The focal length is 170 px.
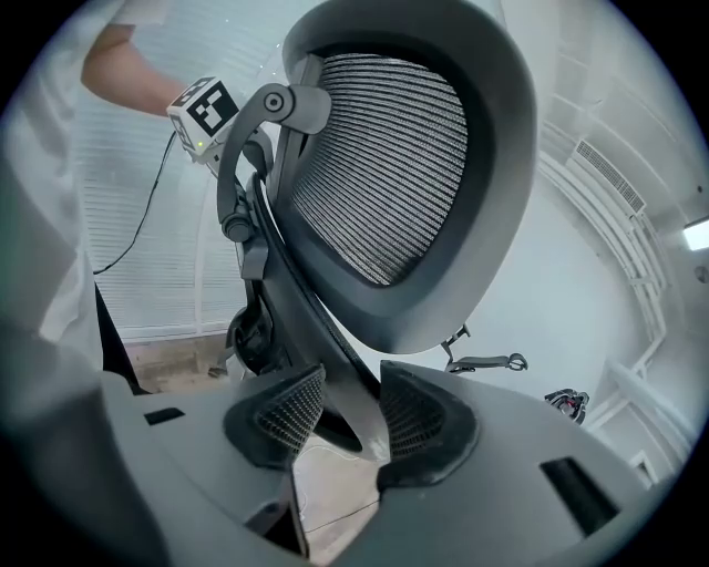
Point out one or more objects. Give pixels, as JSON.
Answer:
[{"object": "mesh", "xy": [388, 167]}, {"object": "frame bar", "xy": [300, 322]}]

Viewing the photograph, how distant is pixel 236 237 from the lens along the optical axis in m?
0.139

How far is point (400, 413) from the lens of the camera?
8.6 cm

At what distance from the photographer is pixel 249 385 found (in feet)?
0.231

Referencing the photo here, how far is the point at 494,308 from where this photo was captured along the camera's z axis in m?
1.593

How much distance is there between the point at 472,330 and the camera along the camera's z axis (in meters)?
1.709

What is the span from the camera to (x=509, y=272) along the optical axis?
1536 millimetres

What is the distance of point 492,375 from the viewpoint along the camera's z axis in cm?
155.5

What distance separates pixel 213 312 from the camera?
67.8 cm
